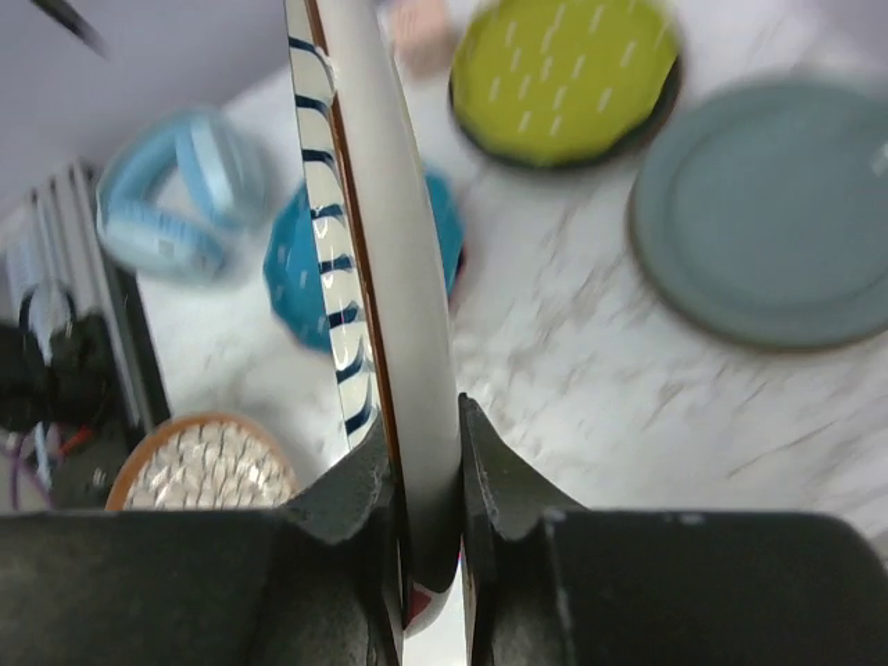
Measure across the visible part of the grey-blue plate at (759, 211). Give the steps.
True span ~ 20.3 cm
Opposite edges: (758, 85), (758, 346)
Apparent span = 346 - 85 = 261 px
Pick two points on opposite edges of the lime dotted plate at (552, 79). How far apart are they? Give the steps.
True span ~ 18.3 cm
Opposite edges: (451, 83), (666, 83)
Apparent span = 666 - 451 = 215 px
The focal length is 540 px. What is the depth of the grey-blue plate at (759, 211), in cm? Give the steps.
Depth = focal length * true span / apparent span = 540 * 20.3 / 261 = 42.0 cm
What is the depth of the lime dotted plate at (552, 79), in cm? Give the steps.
Depth = focal length * true span / apparent span = 540 * 18.3 / 215 = 46.0 cm
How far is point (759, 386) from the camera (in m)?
0.40
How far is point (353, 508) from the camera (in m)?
0.08
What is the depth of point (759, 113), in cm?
41.3
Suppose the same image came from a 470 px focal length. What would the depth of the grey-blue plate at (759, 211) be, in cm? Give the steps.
Depth = focal length * true span / apparent span = 470 * 20.3 / 261 = 36.6 cm
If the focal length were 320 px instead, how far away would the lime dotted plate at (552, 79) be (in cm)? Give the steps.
Depth = focal length * true span / apparent span = 320 * 18.3 / 215 = 27.2 cm
